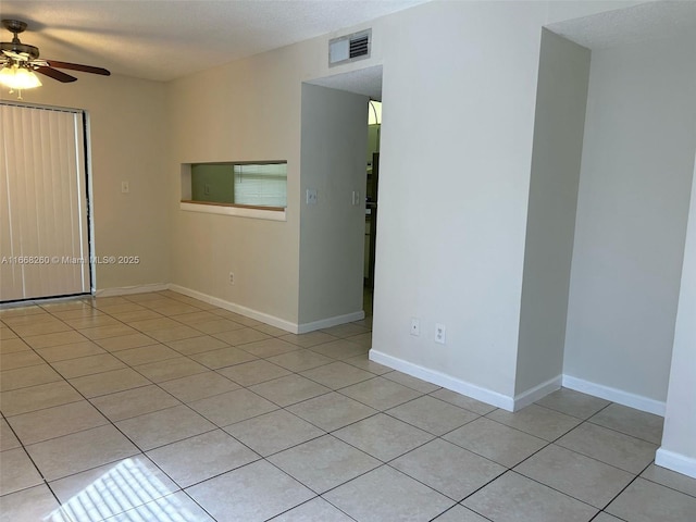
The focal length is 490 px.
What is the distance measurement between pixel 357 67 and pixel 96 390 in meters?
2.72

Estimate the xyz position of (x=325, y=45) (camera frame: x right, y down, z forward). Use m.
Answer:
(-0.17, -1.62, 3.71)

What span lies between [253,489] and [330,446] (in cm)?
47

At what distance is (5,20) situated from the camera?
3469 millimetres

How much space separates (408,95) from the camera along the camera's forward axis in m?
3.20

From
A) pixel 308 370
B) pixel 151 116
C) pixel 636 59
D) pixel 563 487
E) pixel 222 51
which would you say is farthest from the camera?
pixel 151 116

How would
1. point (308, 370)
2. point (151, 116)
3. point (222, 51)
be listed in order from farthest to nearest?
point (151, 116) > point (222, 51) > point (308, 370)

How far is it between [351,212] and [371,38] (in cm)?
156

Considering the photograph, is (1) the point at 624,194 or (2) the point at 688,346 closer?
(2) the point at 688,346

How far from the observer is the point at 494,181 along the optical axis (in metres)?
2.80

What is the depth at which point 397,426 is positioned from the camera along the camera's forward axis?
263cm

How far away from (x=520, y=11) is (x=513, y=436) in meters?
2.23

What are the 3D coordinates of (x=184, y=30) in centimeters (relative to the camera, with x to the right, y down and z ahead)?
(-122, -172, 369)

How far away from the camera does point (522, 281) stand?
8.99 ft

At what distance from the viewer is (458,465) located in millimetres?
2260

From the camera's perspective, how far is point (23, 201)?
16.0ft

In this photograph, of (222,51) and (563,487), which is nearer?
(563,487)

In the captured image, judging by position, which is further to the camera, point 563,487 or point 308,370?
point 308,370

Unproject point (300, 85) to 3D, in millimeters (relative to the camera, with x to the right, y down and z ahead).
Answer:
(-379, -1408, 3965)

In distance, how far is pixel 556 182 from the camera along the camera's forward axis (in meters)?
2.87

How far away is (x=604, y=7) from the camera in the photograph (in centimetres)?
233

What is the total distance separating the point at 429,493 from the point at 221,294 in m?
3.50

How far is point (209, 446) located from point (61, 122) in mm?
4205
